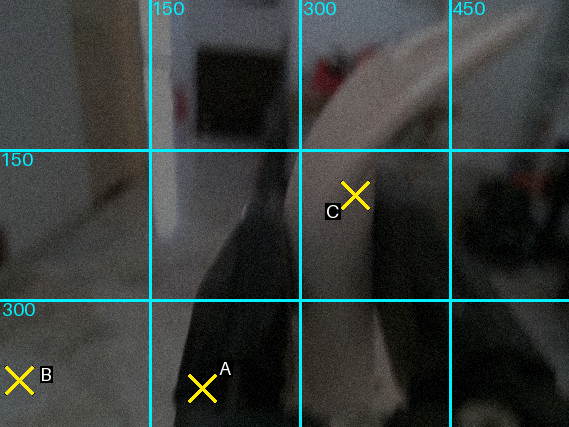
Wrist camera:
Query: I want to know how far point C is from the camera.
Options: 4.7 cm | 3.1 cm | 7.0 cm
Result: 7.0 cm
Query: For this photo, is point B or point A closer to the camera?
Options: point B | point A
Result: point A
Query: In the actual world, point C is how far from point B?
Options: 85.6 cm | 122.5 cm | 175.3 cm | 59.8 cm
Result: 122.5 cm
